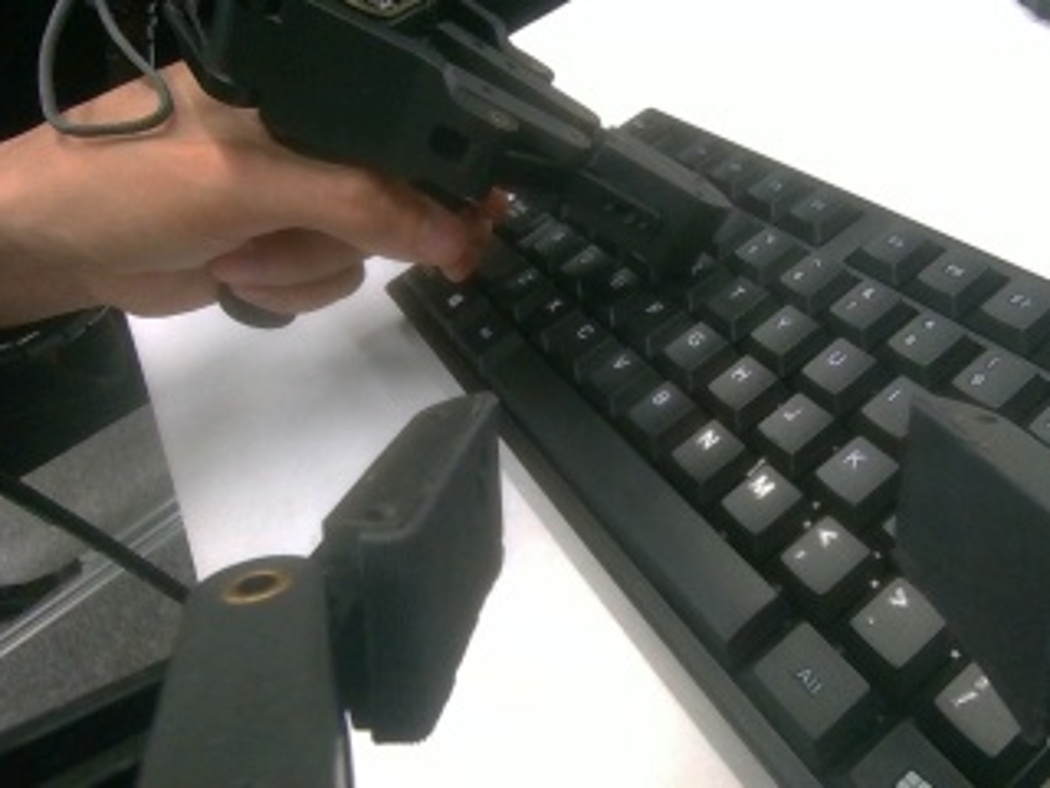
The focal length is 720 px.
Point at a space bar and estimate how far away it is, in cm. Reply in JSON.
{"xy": [700, 576], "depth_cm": 15.0}
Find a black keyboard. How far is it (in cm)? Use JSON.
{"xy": [707, 392], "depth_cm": 18.1}
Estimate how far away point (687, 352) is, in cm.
19.0
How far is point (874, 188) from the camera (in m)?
0.247
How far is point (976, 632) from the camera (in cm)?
7.8
